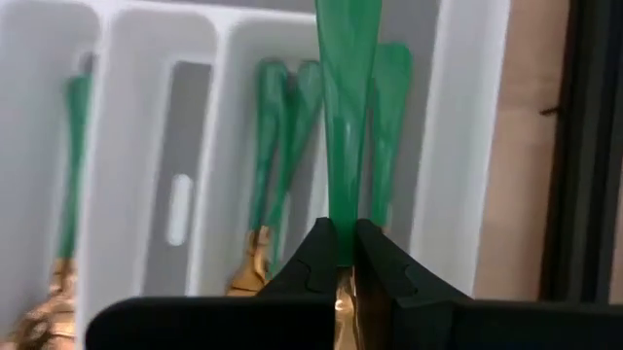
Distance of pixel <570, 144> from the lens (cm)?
15.9
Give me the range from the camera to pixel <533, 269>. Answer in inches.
6.6
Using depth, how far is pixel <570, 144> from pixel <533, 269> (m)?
0.068
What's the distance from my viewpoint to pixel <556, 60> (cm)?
17.0
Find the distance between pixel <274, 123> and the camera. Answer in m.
0.175
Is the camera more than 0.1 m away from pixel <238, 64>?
yes
